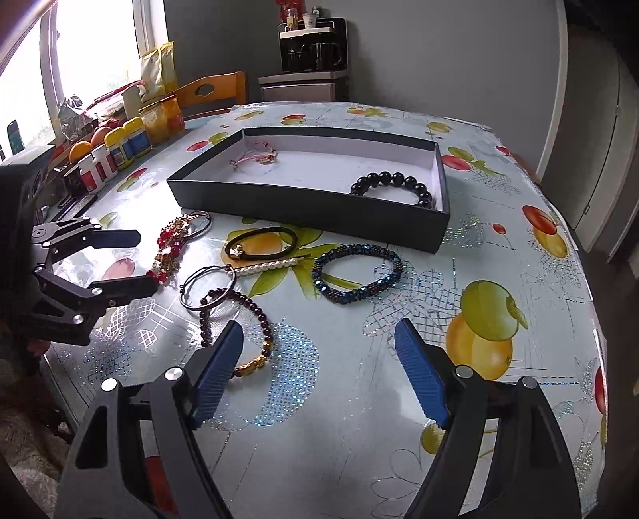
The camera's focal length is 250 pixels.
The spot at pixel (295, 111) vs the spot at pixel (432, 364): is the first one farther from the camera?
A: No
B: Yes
B: Yes
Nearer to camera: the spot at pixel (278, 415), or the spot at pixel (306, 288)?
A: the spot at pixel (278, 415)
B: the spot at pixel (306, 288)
A: the spot at pixel (278, 415)
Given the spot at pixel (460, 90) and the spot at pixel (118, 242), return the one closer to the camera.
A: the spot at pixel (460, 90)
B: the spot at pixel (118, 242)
B: the spot at pixel (118, 242)
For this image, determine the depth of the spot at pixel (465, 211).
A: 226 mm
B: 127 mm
A: 226 mm
